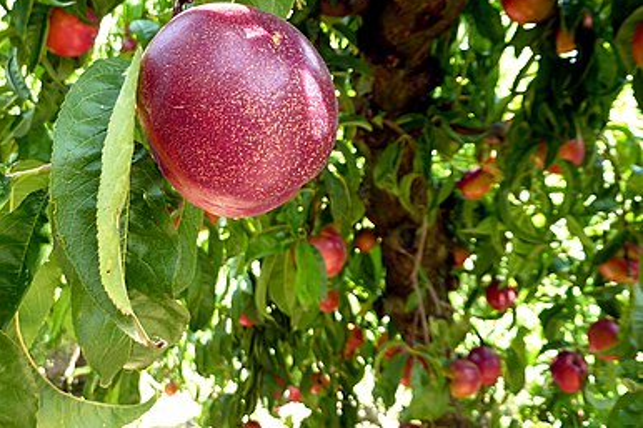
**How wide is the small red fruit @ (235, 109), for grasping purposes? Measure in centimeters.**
6.2 cm

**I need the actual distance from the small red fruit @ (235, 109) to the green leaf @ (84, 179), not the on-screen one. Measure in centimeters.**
5.4 cm

